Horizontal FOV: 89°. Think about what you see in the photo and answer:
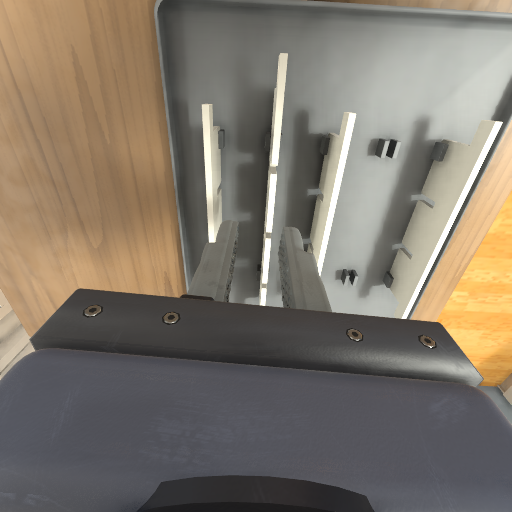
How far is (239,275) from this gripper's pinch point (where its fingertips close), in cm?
15.4

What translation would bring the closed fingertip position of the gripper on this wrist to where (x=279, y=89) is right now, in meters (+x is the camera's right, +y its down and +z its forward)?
(0.013, -0.097, 0.007)

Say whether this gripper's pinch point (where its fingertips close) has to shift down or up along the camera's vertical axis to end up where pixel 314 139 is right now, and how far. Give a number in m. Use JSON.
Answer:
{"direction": "up", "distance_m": 0.092}

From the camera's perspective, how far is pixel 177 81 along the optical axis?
0.693 ft

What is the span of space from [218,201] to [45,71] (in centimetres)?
17.3

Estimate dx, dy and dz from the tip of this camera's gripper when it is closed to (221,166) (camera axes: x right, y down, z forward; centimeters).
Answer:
(-3.4, -7.3, 8.2)

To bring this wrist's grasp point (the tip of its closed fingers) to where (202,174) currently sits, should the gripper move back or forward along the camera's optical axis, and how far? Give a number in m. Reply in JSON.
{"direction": "forward", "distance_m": 0.087}

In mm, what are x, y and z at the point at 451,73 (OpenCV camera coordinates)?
(153, -143, 204)

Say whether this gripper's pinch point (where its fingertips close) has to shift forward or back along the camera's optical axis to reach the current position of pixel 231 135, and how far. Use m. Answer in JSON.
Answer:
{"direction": "forward", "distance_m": 0.068}

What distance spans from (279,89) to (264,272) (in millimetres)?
147

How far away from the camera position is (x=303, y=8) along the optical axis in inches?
7.16

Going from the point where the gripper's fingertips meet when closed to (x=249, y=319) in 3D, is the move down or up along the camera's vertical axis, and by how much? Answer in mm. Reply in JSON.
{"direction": "down", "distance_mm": 29}

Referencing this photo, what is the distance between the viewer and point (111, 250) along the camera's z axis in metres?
0.303

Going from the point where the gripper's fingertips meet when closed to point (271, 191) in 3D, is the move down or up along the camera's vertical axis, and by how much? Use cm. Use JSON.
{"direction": "up", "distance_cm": 4.0}

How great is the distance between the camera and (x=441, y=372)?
0.212ft

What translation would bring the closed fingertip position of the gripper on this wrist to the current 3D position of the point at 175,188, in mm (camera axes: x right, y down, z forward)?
(-78, -52, 82)

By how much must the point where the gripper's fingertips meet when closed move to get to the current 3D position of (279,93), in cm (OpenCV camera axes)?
(1.4, -9.6, 0.8)

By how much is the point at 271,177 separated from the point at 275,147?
2.2 centimetres

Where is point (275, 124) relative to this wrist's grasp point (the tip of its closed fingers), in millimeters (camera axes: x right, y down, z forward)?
(12, -80, 18)

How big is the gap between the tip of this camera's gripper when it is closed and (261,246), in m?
0.127
